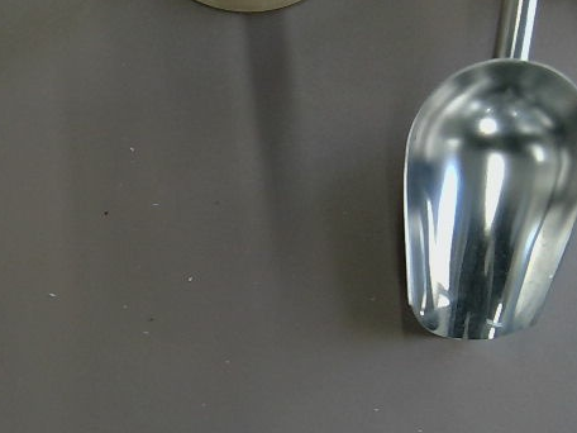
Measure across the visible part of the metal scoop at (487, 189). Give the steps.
Actual size ≈ 14.8 cm
Edge pixels: (434, 332), (534, 64)
Size in the image = √((534 - 434)² + (332 - 64)²) = 286 px
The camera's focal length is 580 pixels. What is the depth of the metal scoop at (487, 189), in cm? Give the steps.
Depth = focal length × actual size / size in the image = 580 × 14.8 / 286 = 30.0 cm
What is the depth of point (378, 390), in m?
0.335
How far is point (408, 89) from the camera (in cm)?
35.7
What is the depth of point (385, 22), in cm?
36.4
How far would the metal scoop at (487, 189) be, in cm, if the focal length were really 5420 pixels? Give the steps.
Depth = focal length × actual size / size in the image = 5420 × 14.8 / 286 = 280.5 cm
